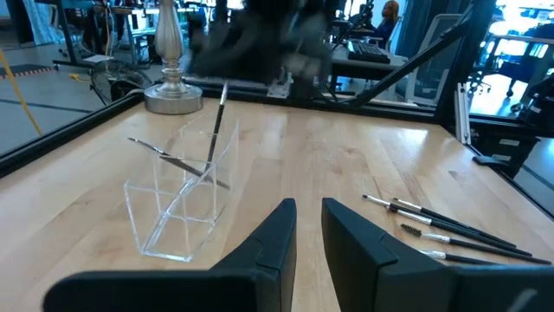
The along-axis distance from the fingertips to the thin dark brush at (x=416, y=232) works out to 7.3 inches.
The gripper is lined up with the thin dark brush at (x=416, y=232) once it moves 6.0 inches right and 5.4 inches down.
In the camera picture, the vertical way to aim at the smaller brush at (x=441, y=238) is down.
